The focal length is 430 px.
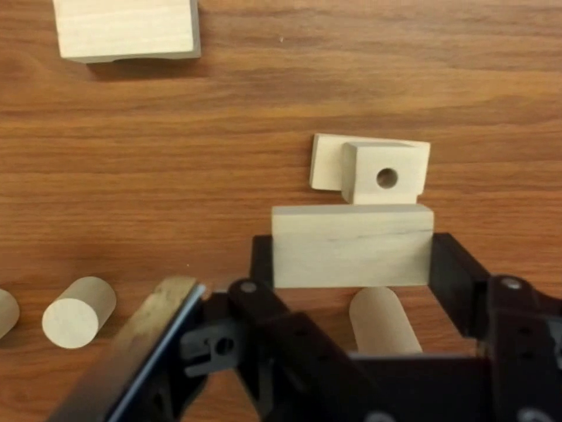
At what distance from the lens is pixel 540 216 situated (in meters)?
0.25

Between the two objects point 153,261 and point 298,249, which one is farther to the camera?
point 153,261

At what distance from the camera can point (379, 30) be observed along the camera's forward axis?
0.23 m

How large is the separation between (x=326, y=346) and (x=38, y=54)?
0.721ft

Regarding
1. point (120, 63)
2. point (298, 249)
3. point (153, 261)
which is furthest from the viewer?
point (153, 261)

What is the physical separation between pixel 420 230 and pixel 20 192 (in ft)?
0.69

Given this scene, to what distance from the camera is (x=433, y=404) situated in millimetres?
82

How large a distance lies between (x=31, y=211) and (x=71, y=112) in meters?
0.06

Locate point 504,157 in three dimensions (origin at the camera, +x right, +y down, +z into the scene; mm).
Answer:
(126, -30, 242)

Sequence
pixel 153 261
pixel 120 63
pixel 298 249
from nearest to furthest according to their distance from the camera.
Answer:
pixel 298 249 → pixel 120 63 → pixel 153 261

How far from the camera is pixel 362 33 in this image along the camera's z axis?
226 millimetres

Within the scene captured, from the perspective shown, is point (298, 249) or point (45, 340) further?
point (45, 340)

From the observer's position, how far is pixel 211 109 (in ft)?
0.76

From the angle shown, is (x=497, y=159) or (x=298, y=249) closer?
(x=298, y=249)

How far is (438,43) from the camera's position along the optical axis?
22.8cm

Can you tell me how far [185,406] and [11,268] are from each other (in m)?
0.19

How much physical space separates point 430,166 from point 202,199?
5.11 inches

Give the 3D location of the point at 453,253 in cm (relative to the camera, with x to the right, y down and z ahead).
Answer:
(5.9, 1.4, 14.5)

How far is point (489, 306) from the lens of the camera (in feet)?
0.35

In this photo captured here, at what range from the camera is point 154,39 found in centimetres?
20.0

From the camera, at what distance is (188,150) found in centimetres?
23.6

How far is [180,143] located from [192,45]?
0.05m

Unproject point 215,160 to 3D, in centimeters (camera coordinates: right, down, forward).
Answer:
(-3.6, -2.8, 23.7)
